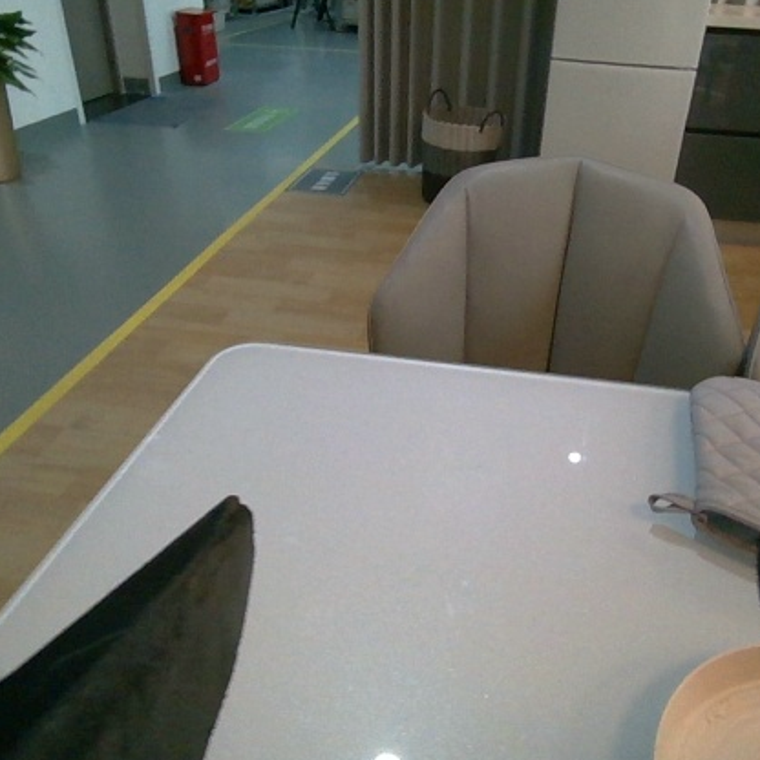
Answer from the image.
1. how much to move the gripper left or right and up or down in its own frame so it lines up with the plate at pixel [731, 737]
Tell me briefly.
Go 16.7 centimeters to the right and 33.1 centimeters down.
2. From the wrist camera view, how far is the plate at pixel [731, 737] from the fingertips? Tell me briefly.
roughly 41.5 centimeters
